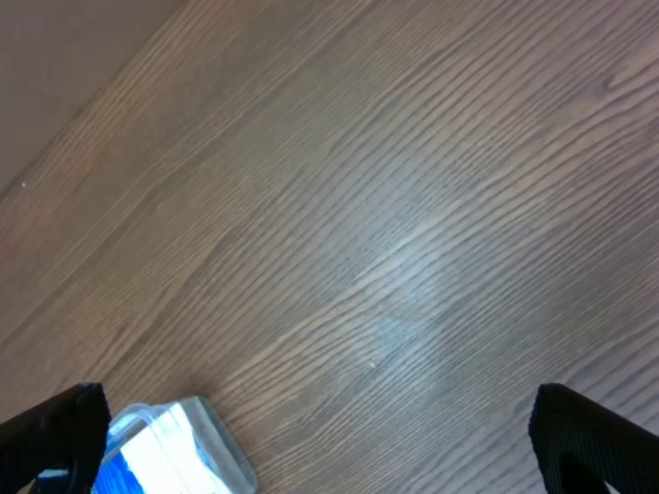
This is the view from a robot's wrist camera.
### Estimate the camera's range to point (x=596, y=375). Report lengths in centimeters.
35.8cm

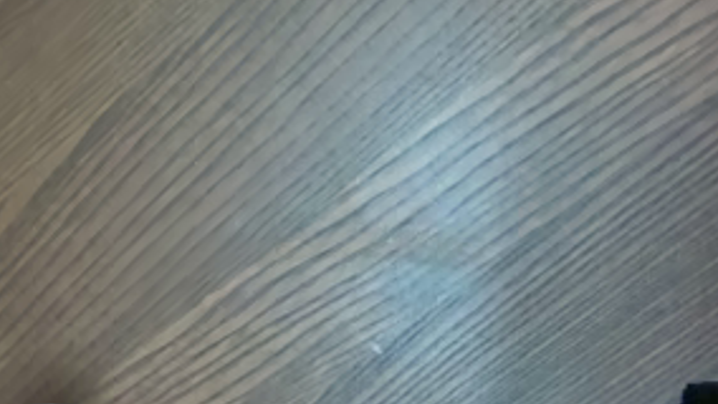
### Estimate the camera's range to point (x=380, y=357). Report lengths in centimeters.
41.8cm

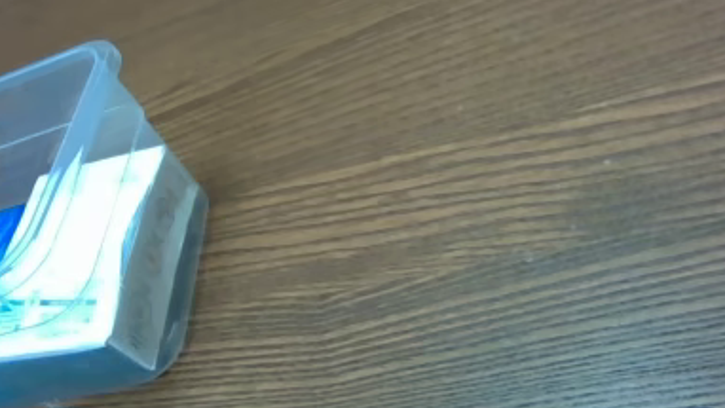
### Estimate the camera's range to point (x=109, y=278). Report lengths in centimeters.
26.3cm

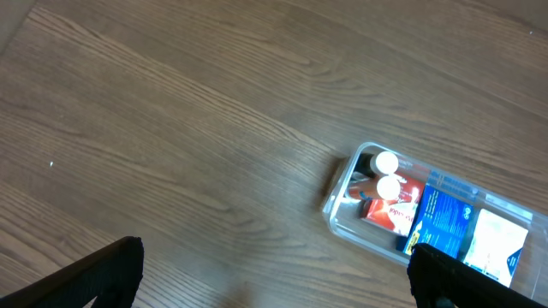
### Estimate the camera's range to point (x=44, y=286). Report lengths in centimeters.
6.1cm

